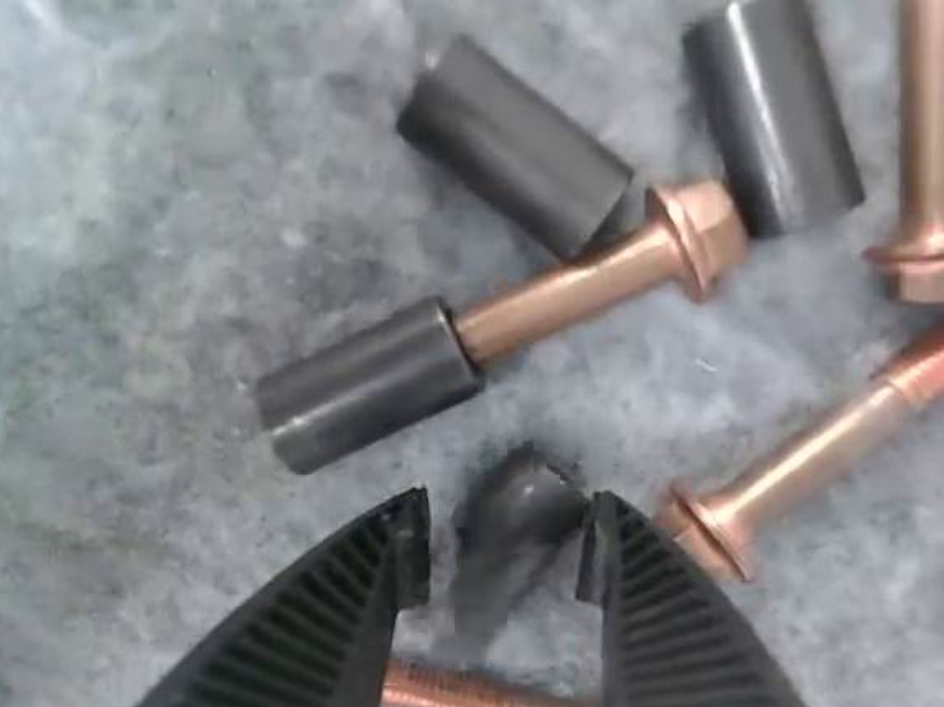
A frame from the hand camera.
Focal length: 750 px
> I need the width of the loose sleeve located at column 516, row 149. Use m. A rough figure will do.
0.02 m
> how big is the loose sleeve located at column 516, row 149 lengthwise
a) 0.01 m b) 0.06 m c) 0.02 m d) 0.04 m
d)
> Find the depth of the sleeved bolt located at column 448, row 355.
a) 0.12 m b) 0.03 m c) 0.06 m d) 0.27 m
a)
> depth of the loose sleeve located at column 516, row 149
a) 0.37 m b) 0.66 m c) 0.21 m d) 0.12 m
d)
